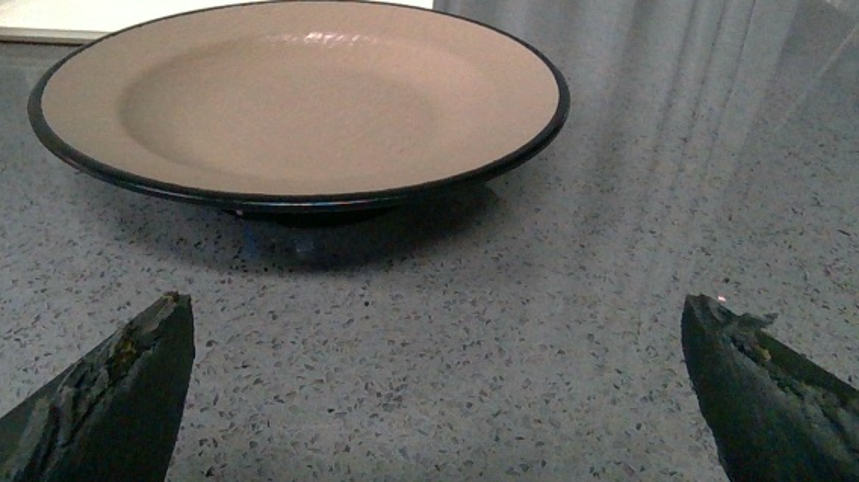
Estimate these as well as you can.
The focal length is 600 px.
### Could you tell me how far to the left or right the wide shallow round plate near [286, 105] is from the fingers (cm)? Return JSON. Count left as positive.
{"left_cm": 5.4}

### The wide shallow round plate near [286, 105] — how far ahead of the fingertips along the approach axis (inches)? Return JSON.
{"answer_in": 8.2}

